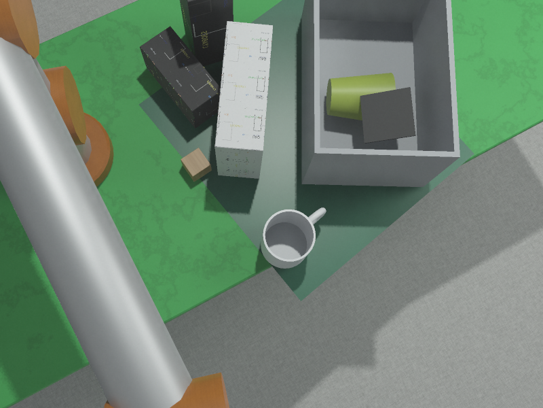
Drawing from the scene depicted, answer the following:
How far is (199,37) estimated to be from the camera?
0.922 m

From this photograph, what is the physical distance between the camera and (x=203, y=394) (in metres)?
0.560

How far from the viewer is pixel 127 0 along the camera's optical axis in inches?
67.16

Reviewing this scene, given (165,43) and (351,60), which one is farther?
(351,60)

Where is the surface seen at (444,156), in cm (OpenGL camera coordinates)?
(23.6, 6.4, -83.1)

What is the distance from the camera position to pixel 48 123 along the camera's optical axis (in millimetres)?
579

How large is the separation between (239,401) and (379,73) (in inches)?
34.72

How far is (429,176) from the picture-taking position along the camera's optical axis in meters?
0.932

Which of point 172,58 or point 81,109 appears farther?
point 172,58

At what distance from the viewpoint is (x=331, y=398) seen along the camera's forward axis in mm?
1506

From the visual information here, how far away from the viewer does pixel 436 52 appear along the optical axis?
919 millimetres

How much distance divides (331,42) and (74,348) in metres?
0.646

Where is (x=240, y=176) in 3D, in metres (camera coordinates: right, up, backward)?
(-0.050, 0.044, -0.979)

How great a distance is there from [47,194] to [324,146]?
536 millimetres

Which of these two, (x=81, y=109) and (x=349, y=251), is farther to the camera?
(x=349, y=251)

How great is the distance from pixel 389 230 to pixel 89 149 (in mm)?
908

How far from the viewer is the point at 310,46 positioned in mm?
902
